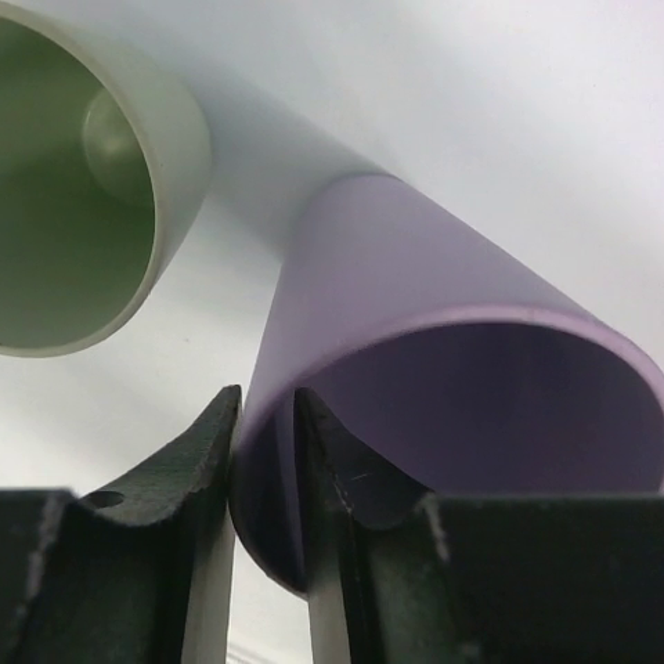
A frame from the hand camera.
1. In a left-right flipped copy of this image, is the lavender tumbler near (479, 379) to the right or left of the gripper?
Left.
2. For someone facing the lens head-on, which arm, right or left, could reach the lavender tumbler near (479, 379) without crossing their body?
Left.
